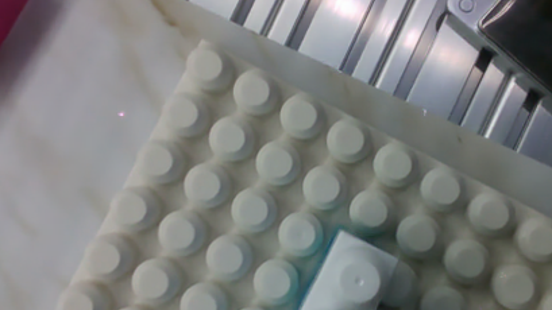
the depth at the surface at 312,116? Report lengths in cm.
Approximately 36.1 centimeters.
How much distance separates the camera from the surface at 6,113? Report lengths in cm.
Close to 41.6 centimeters.
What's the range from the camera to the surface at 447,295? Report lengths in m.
0.353 meters, roughly.
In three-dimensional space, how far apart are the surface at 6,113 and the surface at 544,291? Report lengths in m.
Estimated: 0.358 meters.
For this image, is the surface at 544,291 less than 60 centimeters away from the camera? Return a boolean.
true
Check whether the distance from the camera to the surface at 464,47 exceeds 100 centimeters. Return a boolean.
false
